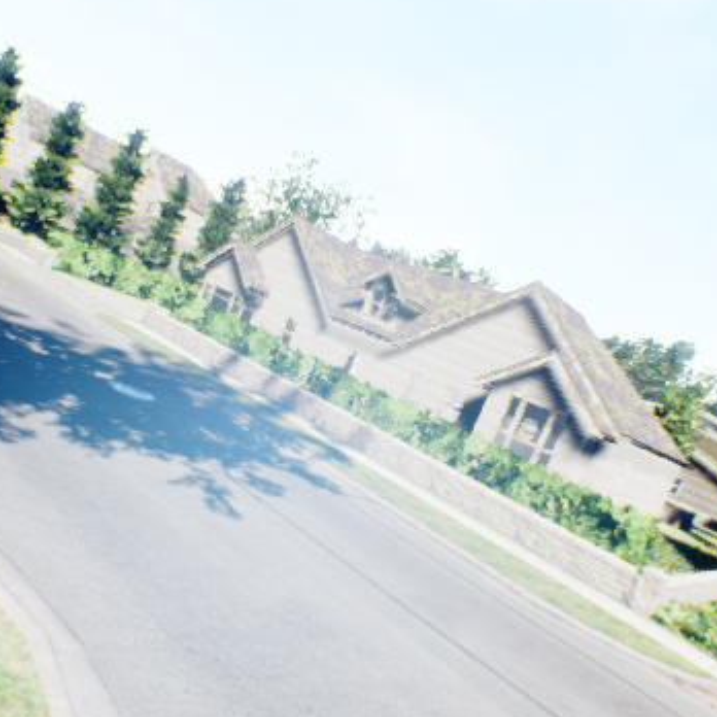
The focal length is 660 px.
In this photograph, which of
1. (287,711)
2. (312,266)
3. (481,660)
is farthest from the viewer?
(312,266)

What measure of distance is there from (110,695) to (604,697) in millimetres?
6602

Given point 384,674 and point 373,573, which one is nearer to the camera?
point 384,674

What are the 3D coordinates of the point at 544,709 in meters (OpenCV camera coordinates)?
(2.04, 3.90, 7.43)

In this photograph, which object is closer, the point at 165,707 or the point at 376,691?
the point at 165,707

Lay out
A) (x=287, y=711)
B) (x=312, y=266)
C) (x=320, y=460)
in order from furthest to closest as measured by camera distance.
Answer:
(x=312, y=266)
(x=320, y=460)
(x=287, y=711)

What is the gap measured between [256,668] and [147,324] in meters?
22.1

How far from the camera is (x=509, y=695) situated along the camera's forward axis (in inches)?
291

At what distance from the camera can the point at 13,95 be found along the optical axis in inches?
1821

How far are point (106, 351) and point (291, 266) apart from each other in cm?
1986

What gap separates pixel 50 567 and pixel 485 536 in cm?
1044

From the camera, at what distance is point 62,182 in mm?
50158

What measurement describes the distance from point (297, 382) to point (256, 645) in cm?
1535

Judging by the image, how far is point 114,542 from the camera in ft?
22.3

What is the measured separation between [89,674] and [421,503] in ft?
35.6

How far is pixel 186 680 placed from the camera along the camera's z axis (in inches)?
200

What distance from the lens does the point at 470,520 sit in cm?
1552

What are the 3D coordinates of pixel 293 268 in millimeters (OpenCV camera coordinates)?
(-3710, -4925, 36320)

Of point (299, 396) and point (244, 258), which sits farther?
point (244, 258)

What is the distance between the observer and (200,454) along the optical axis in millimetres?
11541

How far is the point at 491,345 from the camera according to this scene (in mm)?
28203

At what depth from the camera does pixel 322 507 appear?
37.9ft

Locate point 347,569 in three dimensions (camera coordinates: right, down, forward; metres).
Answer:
(-0.19, 2.92, 9.07)
